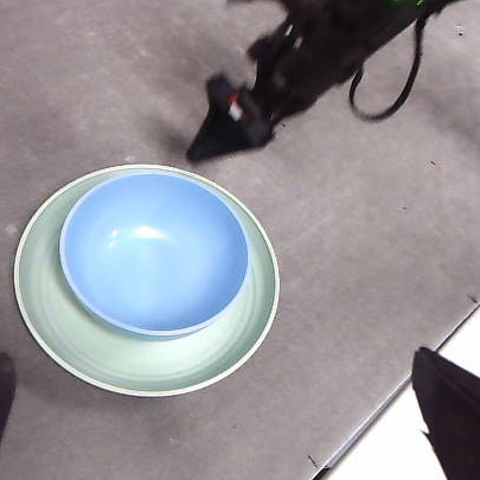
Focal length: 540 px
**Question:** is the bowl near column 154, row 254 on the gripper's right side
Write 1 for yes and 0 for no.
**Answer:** 0

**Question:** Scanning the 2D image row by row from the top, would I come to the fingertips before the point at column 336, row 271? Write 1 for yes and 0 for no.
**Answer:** 0

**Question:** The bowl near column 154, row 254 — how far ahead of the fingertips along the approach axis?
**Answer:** 29.8 centimetres

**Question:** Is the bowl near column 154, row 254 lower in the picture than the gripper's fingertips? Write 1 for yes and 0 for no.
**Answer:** 0

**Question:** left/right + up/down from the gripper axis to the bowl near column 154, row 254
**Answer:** left by 5.1 centimetres / down by 9.5 centimetres

